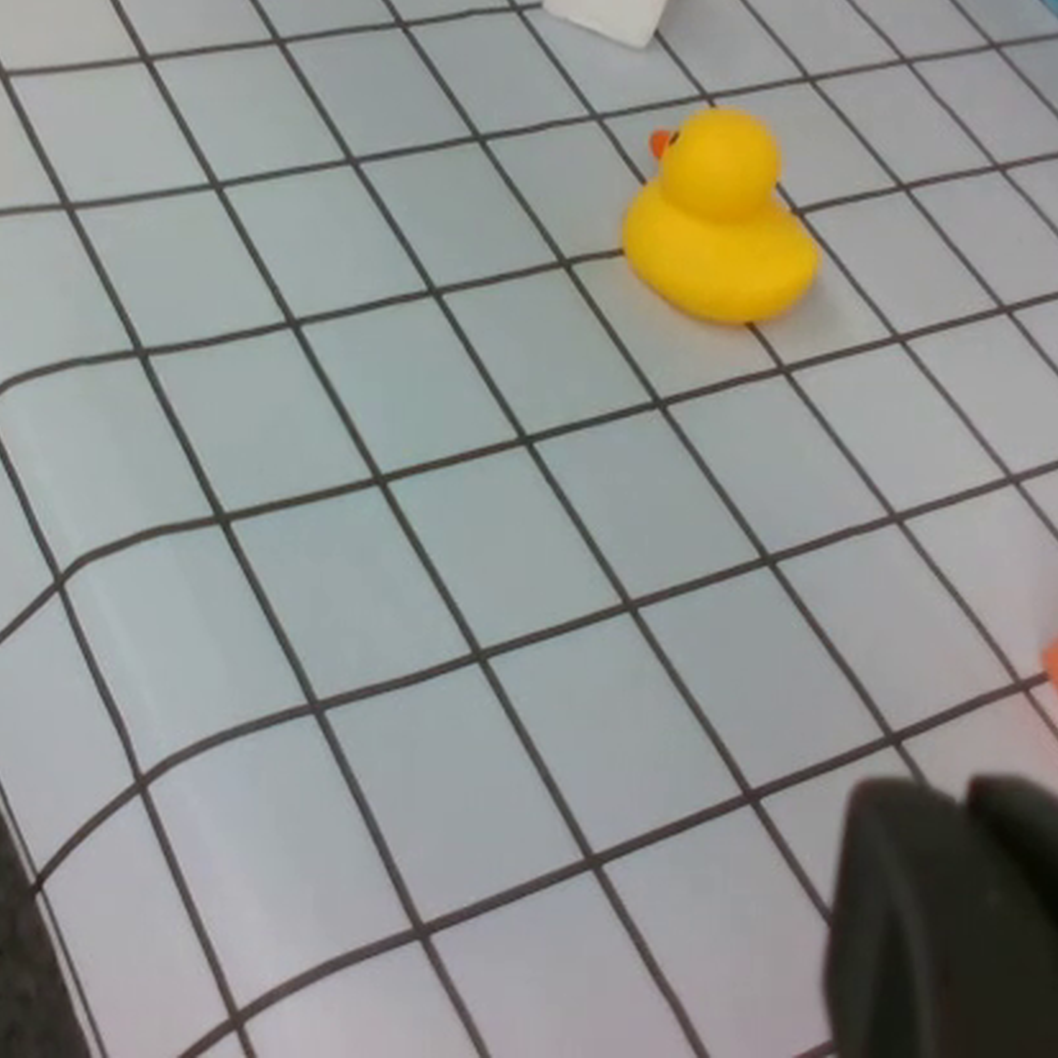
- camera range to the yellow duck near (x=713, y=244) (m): 0.393
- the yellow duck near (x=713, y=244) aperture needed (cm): 3.9
